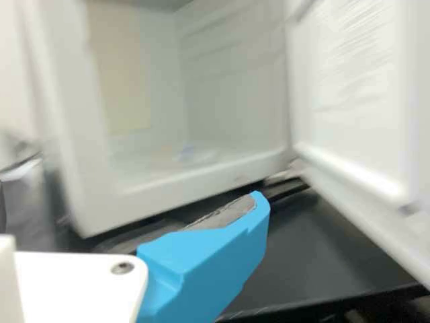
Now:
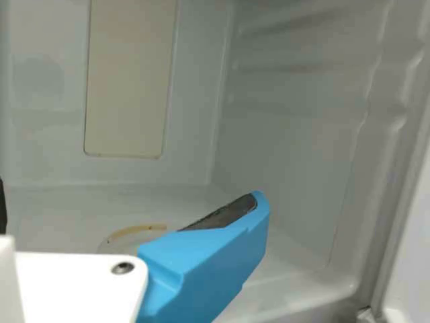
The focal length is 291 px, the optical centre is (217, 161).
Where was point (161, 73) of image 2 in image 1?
[145, 67]
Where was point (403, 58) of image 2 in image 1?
[283, 25]
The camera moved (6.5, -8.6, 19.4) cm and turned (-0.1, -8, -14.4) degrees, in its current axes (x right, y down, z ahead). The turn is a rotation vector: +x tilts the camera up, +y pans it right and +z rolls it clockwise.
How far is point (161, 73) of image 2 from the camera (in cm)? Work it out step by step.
Match in image 1: (145, 67)
Lens distortion: small
Corrected for the turn = (145, 67) rotated by (0.1, 8, 14.4) degrees = (211, 59)
Parallax in x = 211 - 161 = 50 px
Pixels from centre = 211 - 217 = -6 px
Depth = (focal length × move right - pixels from centre × move ahead) / parallax = (291 × 6.5 - (-6) × 19.4) / 50 = (1891.5 - (-116.4)) / 50 = 2007.9 / 50 = 40.2 cm
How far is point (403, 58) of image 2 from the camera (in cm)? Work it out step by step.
Match in image 1: (283, 25)
Lens distortion: small
Corrected for the turn = (283, 25) rotated by (0.1, 8, 14.4) degrees = (361, 44)
Parallax in x = 361 - 403 = -42 px
Pixels from centre = 361 - 217 = 144 px
Depth = (focal length × move right - pixels from centre × move ahead) / parallax = (291 × 6.5 - 144 × 19.4) / (-42) = (1891.5 - 2793.6) / (-42) = -902.1 / (-42) = 21.5 cm
